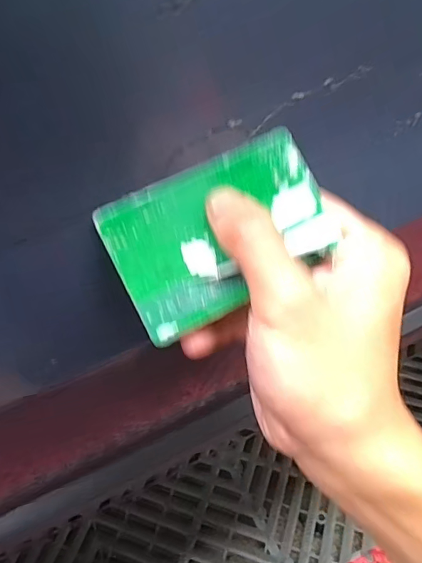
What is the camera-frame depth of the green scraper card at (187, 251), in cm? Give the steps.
Edge pixels: (120, 279), (317, 182)
Real size across the view ≈ 8.6 cm
Size in the image = √((317 - 120)² + (279 - 182)²) = 220 px
Focal length ≈ 450 px
Distance from the camera = focal length × real size / size in the image = 450 × 8.6 / 220 = 17.6 cm
